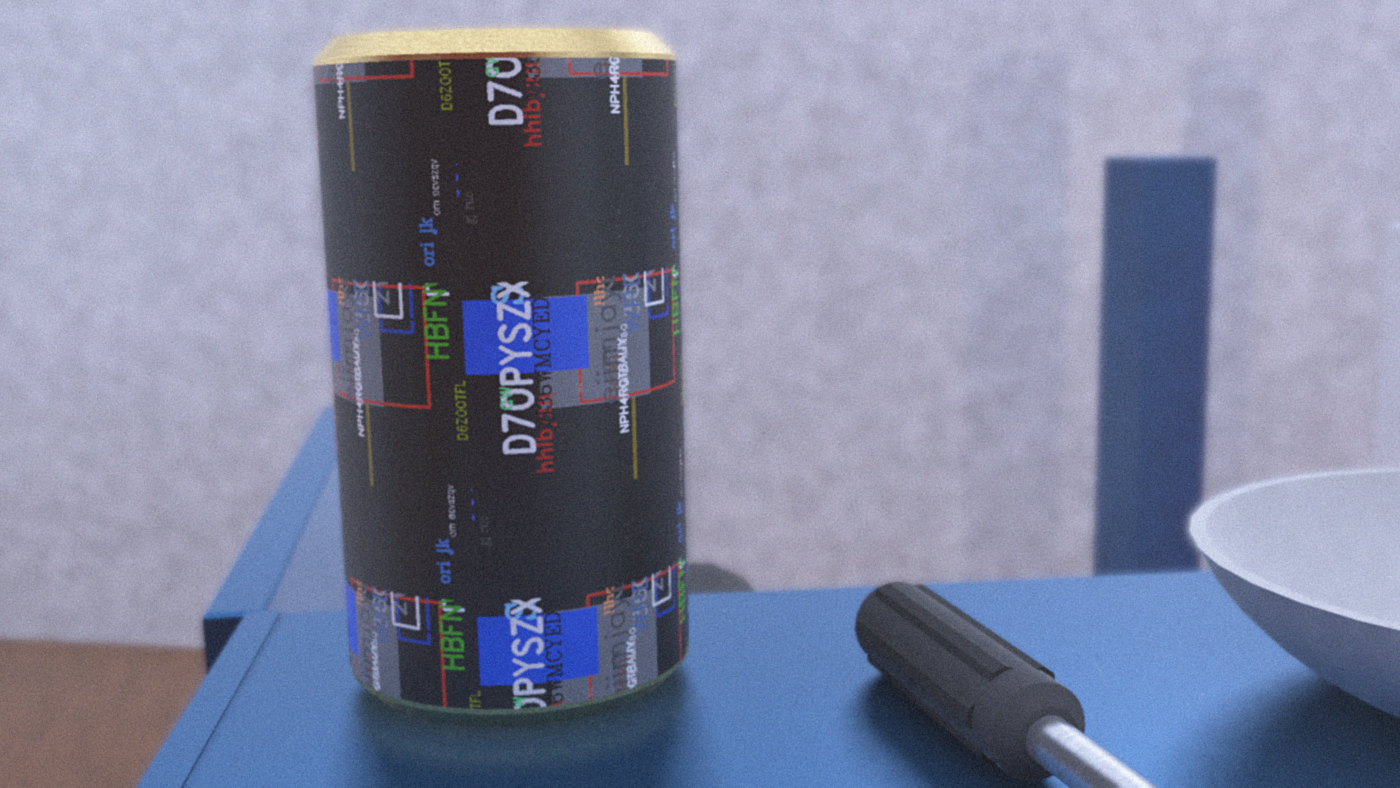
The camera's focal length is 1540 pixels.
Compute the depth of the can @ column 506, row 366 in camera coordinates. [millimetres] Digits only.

260

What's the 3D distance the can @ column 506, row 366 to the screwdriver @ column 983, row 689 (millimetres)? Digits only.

95

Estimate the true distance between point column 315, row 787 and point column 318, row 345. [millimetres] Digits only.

3946

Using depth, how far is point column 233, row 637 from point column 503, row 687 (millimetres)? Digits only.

84

